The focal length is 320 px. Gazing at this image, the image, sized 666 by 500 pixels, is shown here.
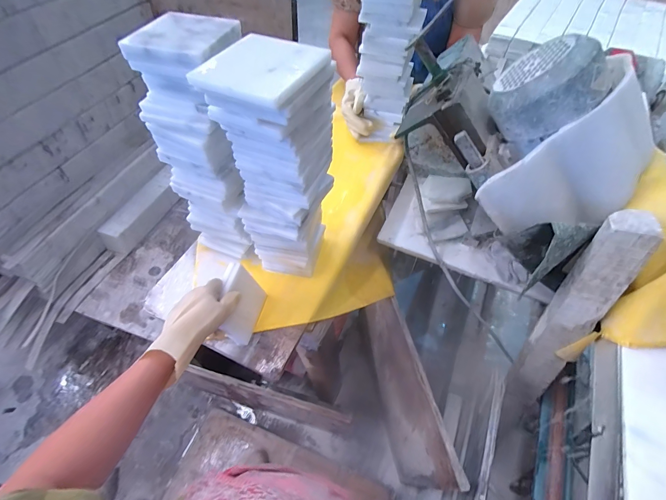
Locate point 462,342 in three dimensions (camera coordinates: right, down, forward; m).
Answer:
(0.474, 0.337, 1.166)

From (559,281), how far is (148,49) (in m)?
0.74

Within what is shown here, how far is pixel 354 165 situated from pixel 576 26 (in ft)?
6.00

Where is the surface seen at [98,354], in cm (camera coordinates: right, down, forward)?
(-100.3, 44.6, 135.9)

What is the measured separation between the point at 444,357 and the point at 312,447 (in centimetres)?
59.6

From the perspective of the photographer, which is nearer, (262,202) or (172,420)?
(262,202)

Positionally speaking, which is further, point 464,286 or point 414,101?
point 464,286

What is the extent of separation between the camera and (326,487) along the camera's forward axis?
0.42 metres

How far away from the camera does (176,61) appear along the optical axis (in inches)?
13.98

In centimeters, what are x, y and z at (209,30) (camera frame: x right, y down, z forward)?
(-14.3, -25.4, 36.9)

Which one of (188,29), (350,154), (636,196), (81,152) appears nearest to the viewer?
(188,29)

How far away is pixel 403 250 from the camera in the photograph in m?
0.76

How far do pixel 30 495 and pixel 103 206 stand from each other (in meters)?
1.32

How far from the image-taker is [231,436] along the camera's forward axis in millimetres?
1151

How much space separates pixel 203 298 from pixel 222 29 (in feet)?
1.13

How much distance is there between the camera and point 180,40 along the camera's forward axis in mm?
356

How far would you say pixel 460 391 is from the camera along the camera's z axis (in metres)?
1.07

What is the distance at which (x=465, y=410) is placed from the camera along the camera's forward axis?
1010 mm

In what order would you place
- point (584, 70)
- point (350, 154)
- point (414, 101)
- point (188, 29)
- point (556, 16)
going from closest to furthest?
point (188, 29)
point (584, 70)
point (414, 101)
point (350, 154)
point (556, 16)

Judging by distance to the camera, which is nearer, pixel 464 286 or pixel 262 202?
pixel 262 202

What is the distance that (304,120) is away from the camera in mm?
353

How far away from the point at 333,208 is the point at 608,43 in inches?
73.87

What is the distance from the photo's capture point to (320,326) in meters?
0.64
